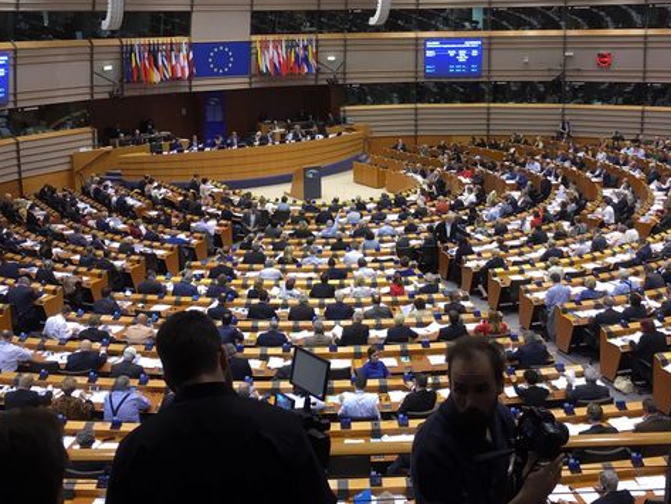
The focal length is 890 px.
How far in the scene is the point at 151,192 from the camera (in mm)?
27420

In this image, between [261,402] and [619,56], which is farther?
[619,56]

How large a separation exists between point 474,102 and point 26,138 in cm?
1908

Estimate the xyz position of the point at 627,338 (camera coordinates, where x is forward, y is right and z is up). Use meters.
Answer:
(13.28, 4.40, -1.30)

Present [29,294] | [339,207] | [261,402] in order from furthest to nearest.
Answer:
[339,207], [29,294], [261,402]

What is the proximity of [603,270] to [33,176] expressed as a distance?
1972 centimetres

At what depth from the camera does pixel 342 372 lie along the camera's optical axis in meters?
11.7

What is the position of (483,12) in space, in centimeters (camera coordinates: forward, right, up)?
(3788, 634, 1030)

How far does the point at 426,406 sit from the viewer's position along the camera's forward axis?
405 inches

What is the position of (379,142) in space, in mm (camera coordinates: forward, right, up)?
(38549, 1918, 4761)

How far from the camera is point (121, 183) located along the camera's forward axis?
30.5 metres

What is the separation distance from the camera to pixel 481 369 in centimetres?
316

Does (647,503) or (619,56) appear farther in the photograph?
(619,56)

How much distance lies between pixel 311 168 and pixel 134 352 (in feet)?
61.6

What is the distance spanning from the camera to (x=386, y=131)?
38725mm

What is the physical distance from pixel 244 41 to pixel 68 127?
8043mm

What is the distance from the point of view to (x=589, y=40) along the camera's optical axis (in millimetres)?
36442

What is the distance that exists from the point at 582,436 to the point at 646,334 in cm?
953

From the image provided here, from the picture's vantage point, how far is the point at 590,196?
1040 inches

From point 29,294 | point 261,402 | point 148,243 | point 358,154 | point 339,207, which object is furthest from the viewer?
point 358,154

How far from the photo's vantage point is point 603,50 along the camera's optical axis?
36218mm

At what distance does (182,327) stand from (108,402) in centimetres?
800

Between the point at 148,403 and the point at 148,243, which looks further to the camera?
the point at 148,243
